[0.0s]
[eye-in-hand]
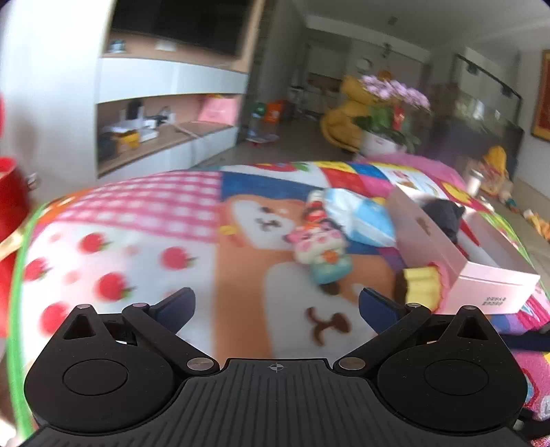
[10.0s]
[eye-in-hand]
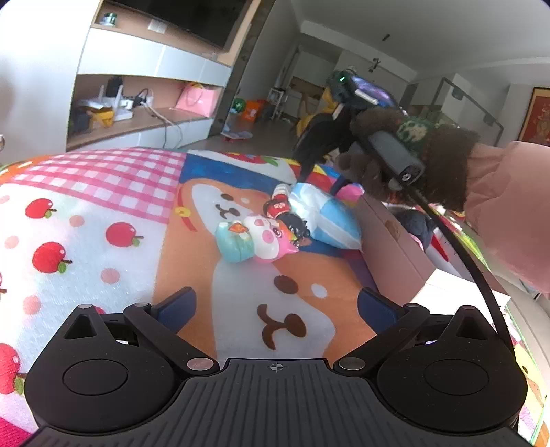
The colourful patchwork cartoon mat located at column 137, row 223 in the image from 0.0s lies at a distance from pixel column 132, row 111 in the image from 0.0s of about 147.6 cm.
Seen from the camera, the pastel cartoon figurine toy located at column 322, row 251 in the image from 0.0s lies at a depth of 23.0 cm.
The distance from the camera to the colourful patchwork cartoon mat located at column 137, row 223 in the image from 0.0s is 24.1 cm.
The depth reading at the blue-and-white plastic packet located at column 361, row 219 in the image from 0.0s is 29.6 cm.
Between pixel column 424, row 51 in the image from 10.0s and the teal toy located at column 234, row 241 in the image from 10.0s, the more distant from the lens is pixel column 424, row 51 in the image from 10.0s.
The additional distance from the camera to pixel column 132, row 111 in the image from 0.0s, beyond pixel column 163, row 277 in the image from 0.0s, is 110.4 cm.
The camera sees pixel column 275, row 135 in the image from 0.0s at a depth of 309.2 cm.
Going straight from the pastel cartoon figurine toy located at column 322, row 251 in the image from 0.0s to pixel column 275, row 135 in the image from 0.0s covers 309.3 cm.
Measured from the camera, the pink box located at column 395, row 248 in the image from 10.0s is 24.9 cm away.
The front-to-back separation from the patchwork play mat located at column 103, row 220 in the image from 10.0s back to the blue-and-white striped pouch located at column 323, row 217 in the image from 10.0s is 10.5 cm.
